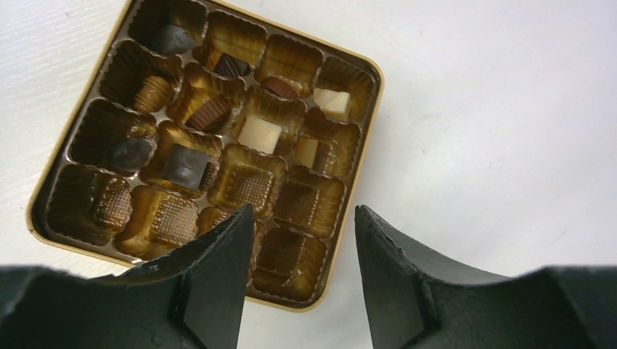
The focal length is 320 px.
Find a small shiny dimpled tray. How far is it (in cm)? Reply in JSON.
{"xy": [223, 115], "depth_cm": 22.9}
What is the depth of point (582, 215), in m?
0.307
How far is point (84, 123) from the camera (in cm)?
19.0
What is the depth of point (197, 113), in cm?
22.2
